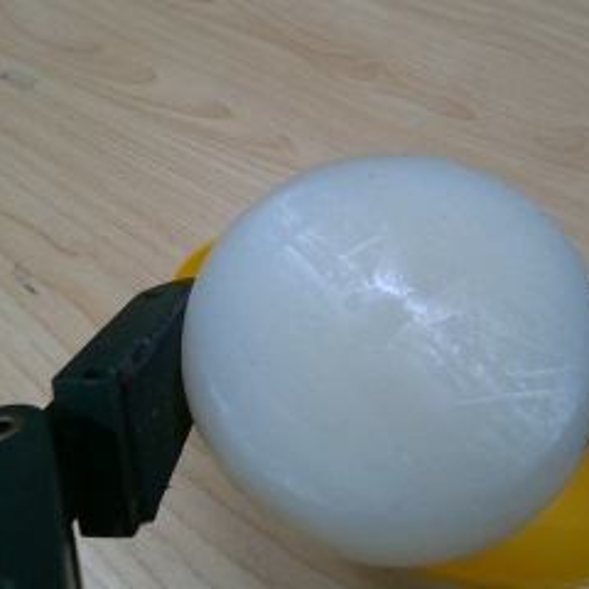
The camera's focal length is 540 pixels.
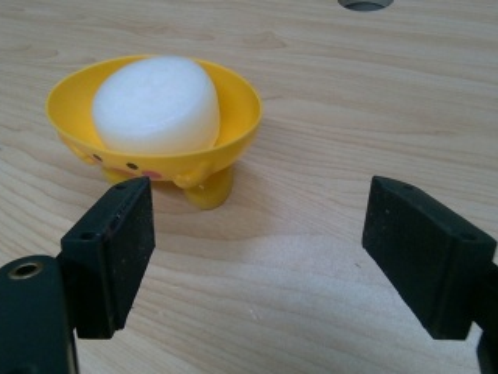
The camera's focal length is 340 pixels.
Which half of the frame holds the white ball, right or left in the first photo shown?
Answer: right
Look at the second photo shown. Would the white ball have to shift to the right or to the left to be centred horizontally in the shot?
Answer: right
